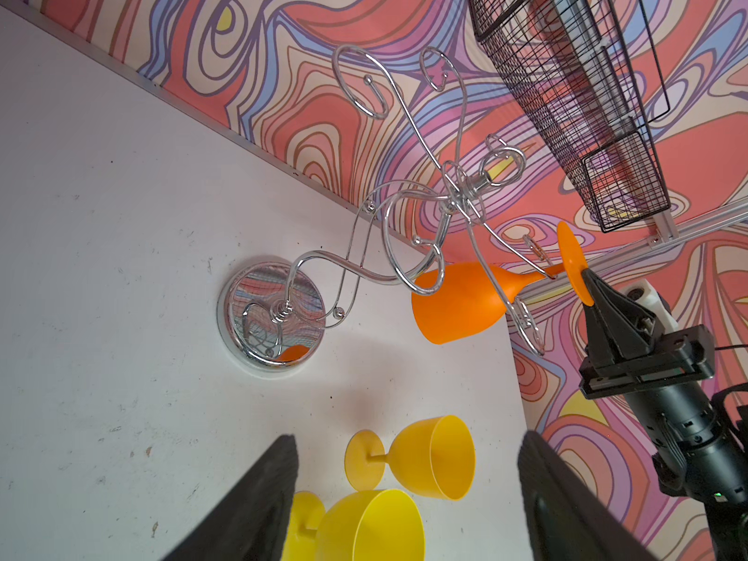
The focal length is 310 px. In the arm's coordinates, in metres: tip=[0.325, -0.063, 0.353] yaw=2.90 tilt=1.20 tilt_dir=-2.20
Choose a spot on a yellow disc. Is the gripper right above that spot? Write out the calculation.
Yellow disc: at (364, 470)
Where the gripper would land: (145, 486)
Gap right in the image ~ 0.257 m
Gap up in the image ~ 0.021 m
Image right, in the arm's axes = (cos(yaw), sin(yaw)) = (cos(2.90), sin(2.90)) = (-0.971, 0.239)
Image up, in the arm's axes = (-sin(yaw), cos(yaw)) = (-0.239, -0.971)
Move = gap right * image right + gap up * image up = 0.257 * (-0.971, 0.239) + 0.021 * (-0.239, -0.971) = (-0.255, 0.041) m
Goal = tip + move = (0.325, -0.063) + (-0.255, 0.041) = (0.070, -0.022) m
Length of the move = sqrt((-0.255)**2 + 0.041**2) = 0.258 m
Lined up (within 0.02 m)? 0.258 >= 0.02, so no
